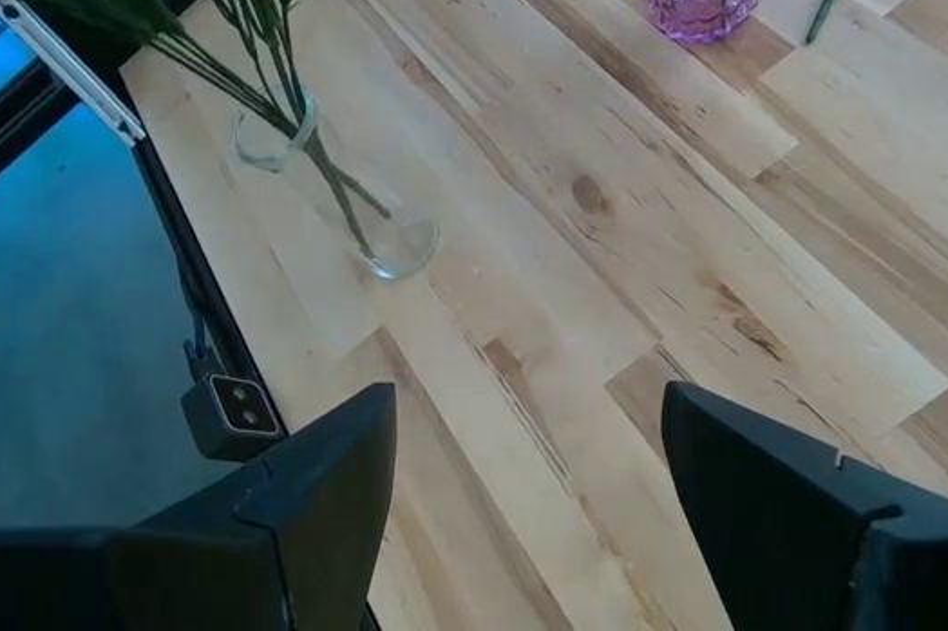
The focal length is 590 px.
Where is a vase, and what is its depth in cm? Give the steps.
Position in the image: (699, 8)
Edges: (650, 11), (749, 11)
Size in the image = 749 - 650 = 99 px
True size ≈ 6.1 cm
Distance = focal length × true size / size in the image = 590 × 6.1 / 99 = 36.4 cm
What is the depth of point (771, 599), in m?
0.07
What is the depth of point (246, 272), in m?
0.46
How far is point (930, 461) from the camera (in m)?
0.28
